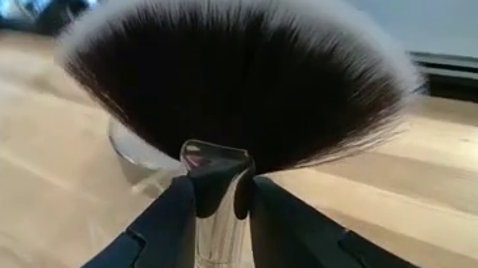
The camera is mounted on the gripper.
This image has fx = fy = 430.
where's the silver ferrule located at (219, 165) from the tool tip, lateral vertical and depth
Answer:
0.2 cm to the left, then 0.9 cm up, then 0.1 cm back
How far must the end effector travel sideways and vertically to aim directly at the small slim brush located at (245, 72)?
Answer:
0.3 cm to the right, then 3.2 cm up
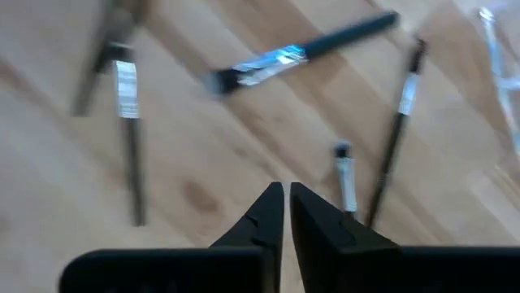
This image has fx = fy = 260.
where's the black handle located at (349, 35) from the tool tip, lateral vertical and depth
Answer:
5.0 cm to the right, then 6.5 cm up, then 10.8 cm forward
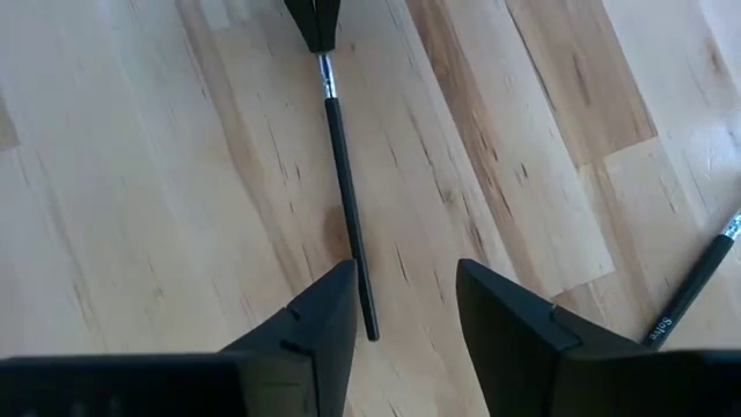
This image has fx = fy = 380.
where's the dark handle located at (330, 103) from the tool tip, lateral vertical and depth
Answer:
3.1 cm to the left, then 4.1 cm up, then 7.3 cm forward
